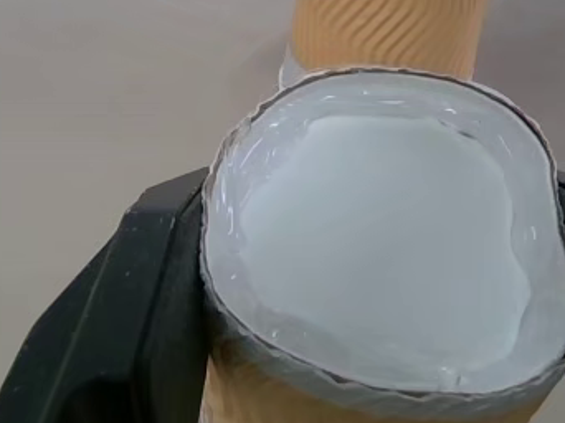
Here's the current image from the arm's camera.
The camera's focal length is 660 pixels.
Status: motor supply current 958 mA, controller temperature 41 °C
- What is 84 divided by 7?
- 12
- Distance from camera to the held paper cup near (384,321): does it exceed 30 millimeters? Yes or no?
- yes
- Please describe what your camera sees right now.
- A brown paper cup with a white interior is seen from above, with dark gripper fingers at its sides. Behind it is another brown object with a wavy ridged texture. Both are set against a plain, light greyish surface.
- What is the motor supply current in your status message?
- 958 mA
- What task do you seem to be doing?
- Grasping a paper cup
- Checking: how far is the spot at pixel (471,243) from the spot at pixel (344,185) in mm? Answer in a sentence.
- The distance of the spot at pixel (471,243) from the spot at pixel (344,185) is about 19 millimeters.
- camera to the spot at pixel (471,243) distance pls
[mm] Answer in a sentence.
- The spot at pixel (471,243) is at a depth of 86 millimeters.
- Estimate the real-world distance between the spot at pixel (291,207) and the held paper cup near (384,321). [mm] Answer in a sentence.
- The vector from the spot at pixel (291,207) to the held paper cup near (384,321) has a length of 21 millimeters.
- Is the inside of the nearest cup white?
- Yes, the inside of the nearest cup is white.
